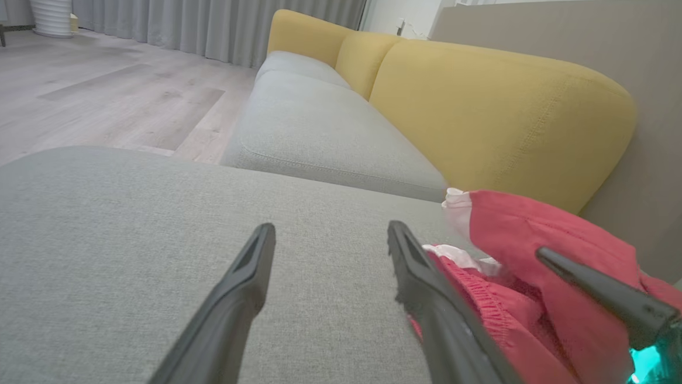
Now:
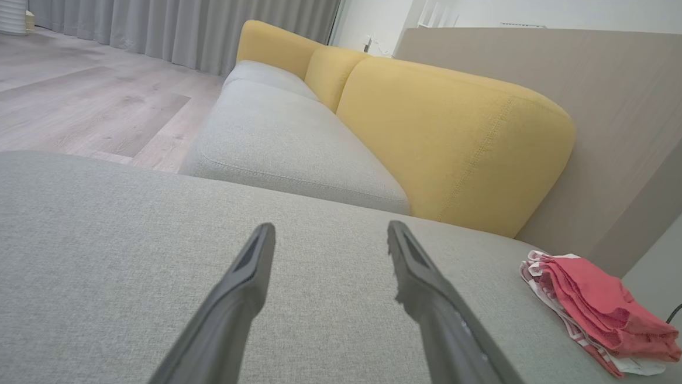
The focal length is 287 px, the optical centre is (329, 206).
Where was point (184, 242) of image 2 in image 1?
[236, 232]
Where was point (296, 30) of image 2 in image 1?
[326, 16]
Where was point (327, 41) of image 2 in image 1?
[357, 27]
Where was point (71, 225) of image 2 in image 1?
[130, 216]
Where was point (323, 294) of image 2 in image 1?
[374, 286]
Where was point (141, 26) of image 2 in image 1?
[175, 23]
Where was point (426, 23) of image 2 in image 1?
[465, 0]
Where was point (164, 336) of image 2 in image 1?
hidden
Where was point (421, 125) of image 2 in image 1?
[463, 110]
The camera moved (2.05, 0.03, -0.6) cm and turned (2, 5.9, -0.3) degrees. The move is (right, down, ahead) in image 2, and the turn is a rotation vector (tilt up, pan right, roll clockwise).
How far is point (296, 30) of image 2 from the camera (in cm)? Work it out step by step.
Same point in image 1: (326, 16)
Lens distortion: small
With the camera's turn undone = (326, 16) rotated by (-2, -5.9, 0.3) degrees = (298, 29)
Shift in x = 298 - 296 = 2 px, too small to triangulate
Depth by eye ≈ 331.3 cm
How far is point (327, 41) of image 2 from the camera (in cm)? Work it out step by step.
Same point in image 1: (357, 27)
Lens distortion: small
With the camera's turn undone = (357, 27) rotated by (-2, -5.9, 0.3) degrees = (328, 42)
Shift in x = 328 - 327 = 1 px, too small to triangulate
Depth by eye ≈ 344.0 cm
